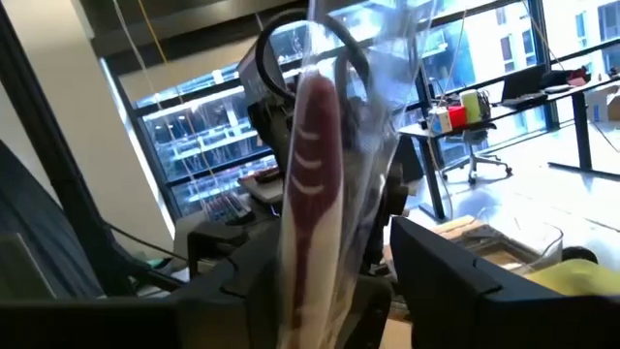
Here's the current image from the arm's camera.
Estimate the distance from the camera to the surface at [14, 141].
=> Roughly 2.77 meters.
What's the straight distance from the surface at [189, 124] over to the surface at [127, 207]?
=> Roughly 1.09 meters.
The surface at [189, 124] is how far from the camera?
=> Roughly 3.43 meters.
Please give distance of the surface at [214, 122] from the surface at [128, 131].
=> Roughly 0.86 meters.
